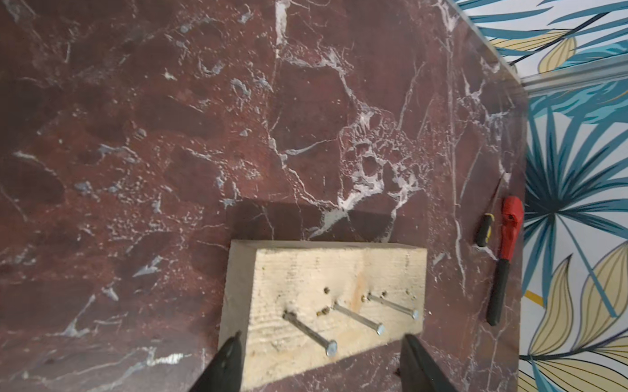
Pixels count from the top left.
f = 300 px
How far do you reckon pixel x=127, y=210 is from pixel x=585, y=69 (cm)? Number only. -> 82.8
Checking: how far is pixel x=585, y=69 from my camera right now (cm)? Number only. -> 59.3
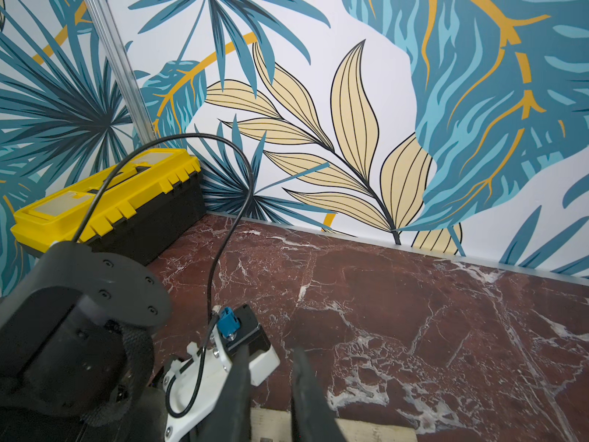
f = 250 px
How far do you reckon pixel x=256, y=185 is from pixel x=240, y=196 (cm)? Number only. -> 6.8
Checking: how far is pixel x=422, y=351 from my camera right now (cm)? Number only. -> 35.4
